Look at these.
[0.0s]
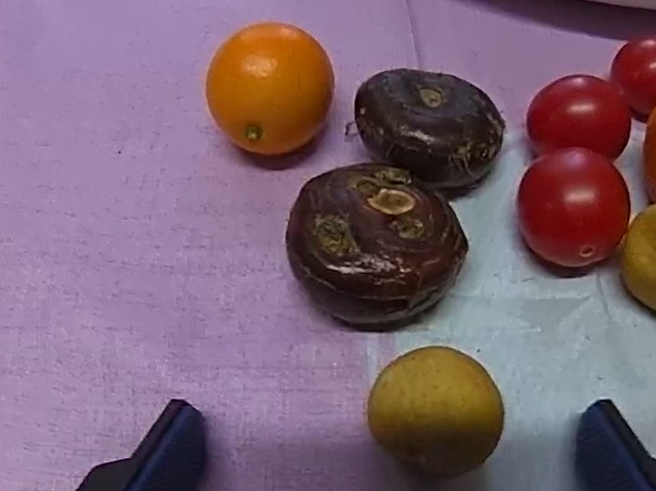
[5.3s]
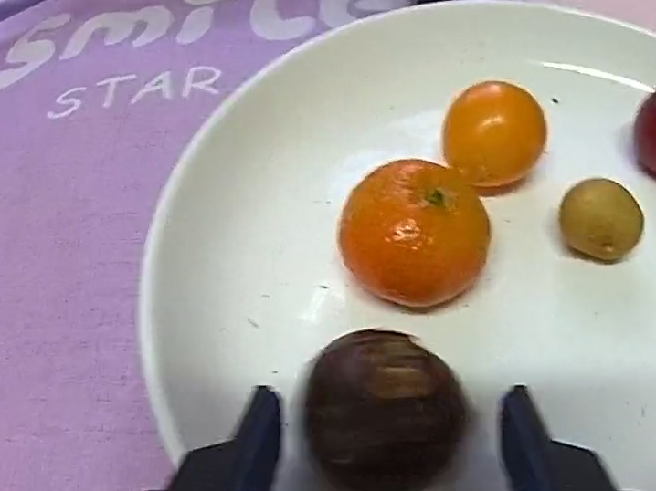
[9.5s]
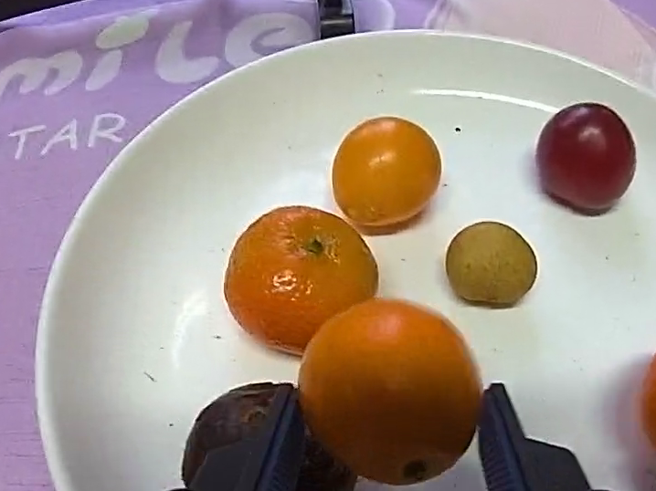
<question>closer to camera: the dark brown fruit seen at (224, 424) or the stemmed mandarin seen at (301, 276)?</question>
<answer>the dark brown fruit</answer>
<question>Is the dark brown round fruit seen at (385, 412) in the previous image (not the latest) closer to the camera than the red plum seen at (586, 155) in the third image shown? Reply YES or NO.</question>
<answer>YES</answer>
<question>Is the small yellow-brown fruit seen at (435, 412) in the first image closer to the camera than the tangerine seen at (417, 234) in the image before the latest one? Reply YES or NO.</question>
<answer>YES</answer>
